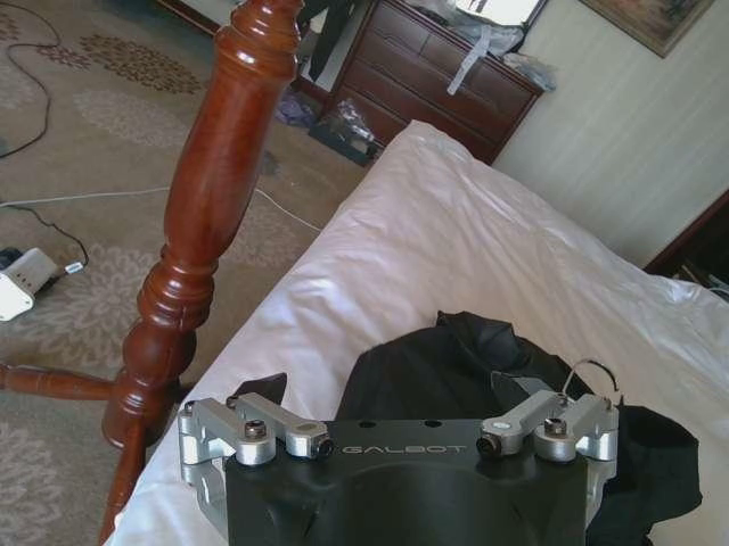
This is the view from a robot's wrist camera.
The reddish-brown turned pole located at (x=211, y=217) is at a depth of 0.6 meters.
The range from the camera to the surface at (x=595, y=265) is 1.3 meters.
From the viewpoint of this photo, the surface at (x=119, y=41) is 2.5 meters away.
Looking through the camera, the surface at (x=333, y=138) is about 2.8 meters away.
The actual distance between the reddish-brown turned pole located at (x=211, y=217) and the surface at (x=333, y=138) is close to 2.4 meters.
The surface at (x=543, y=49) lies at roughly 3.0 meters from the camera.
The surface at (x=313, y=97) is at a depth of 3.3 meters.
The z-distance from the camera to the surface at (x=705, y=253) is 3.3 meters.
